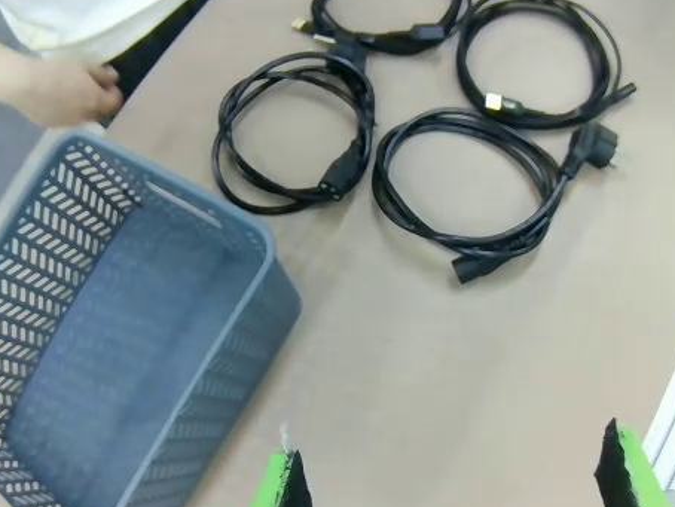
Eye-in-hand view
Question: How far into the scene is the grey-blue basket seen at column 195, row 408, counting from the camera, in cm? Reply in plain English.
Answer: It's 32.7 centimeters away.

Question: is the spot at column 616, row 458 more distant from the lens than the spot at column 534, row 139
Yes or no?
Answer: no

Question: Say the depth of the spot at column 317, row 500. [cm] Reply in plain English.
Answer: The spot at column 317, row 500 sits about 38.8 centimeters away.

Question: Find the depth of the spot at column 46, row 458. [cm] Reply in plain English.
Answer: Roughly 43.0 centimeters.

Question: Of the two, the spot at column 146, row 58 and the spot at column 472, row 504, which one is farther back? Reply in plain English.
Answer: The spot at column 146, row 58, by depth.

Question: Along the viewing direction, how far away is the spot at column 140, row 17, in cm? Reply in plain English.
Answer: 55.5 centimeters from the camera.

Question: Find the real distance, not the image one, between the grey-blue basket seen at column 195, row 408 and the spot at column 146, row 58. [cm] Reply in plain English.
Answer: The distance is about 45.9 centimeters.

